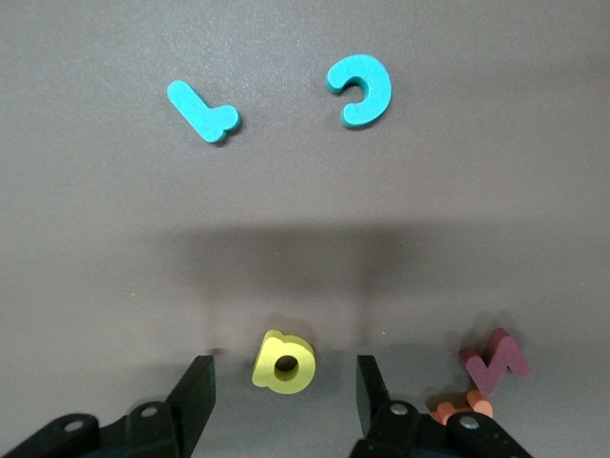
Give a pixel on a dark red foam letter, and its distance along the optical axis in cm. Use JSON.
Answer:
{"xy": [495, 361], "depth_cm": 15.8}

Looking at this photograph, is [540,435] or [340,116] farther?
[540,435]

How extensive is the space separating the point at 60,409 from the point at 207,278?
0.301ft

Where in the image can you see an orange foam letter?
[480, 405]

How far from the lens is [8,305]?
15.4 centimetres

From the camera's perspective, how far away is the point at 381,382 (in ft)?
0.431

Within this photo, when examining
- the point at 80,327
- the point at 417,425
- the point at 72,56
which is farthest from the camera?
the point at 80,327

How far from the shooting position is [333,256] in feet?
0.508

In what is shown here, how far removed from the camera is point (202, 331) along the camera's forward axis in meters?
0.159

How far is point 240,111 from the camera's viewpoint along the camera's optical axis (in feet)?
0.466

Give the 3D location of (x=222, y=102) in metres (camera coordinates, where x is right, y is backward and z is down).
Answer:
(-0.033, -0.141, -0.050)

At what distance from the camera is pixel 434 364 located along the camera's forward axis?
16.7 centimetres

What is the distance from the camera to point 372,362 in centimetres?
15.0

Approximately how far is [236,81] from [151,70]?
0.106ft

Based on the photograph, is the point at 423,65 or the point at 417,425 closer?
the point at 417,425

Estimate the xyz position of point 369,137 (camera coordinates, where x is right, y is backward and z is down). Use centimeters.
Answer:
(2.4, -14.5, -3.8)

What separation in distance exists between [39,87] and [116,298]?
0.086m

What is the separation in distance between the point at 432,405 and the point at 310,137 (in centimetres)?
13.4

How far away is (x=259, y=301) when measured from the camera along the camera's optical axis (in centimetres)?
15.8
